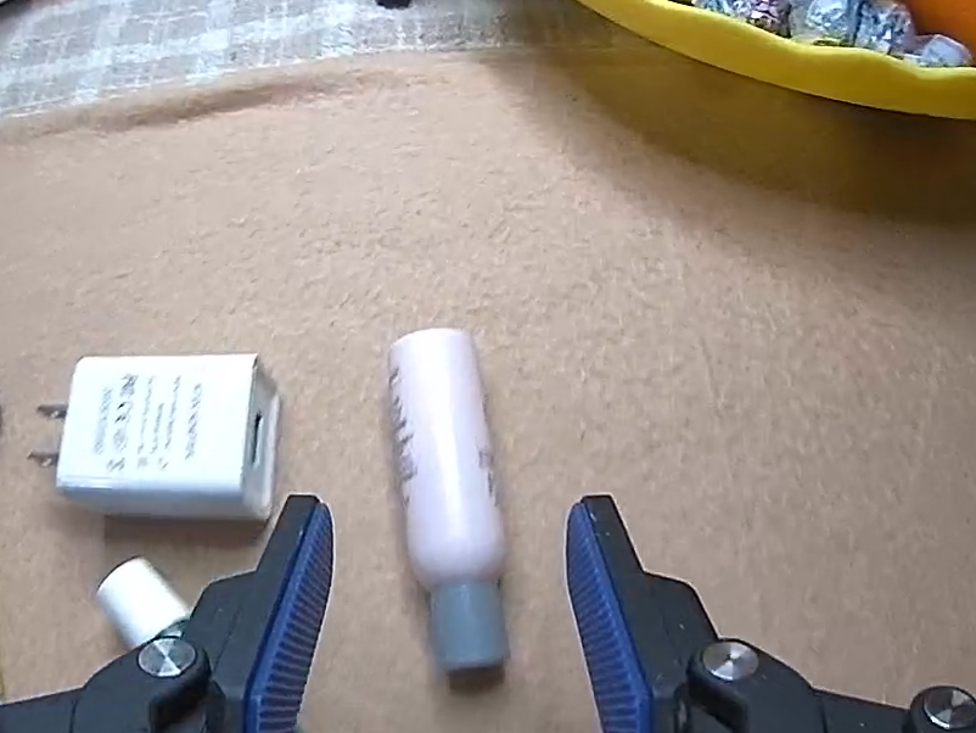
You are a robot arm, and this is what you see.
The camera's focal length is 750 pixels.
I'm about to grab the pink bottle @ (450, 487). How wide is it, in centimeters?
About 1.9 cm.
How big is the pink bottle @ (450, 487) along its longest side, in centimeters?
About 7.5 cm.
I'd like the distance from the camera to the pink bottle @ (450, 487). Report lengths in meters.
About 0.150 m.
